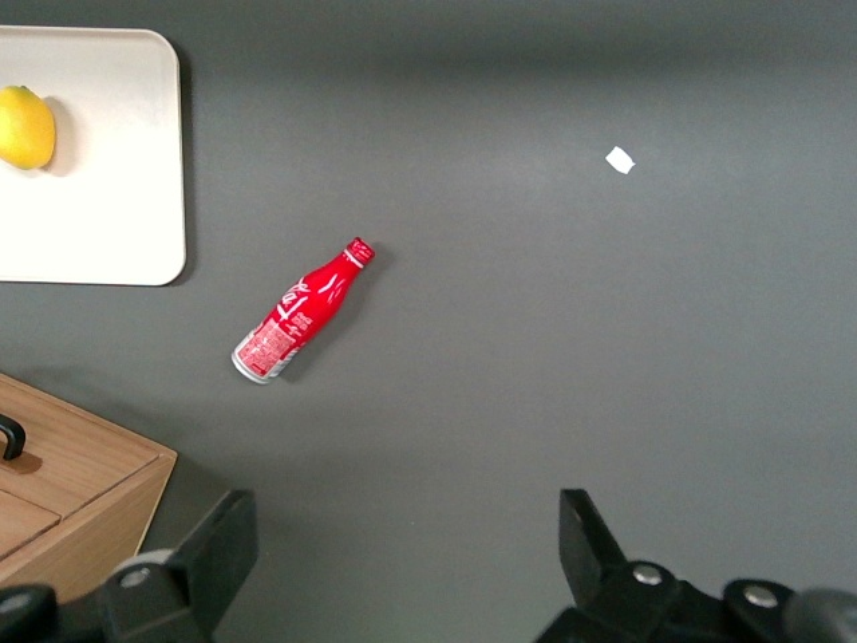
Query: hmm, the bottle... left of my hand or right?
Result: left
Query: How far should the end effector advance along its axis to be level with the bottle? Use inches. Leave out the unit.
Result: 14.7
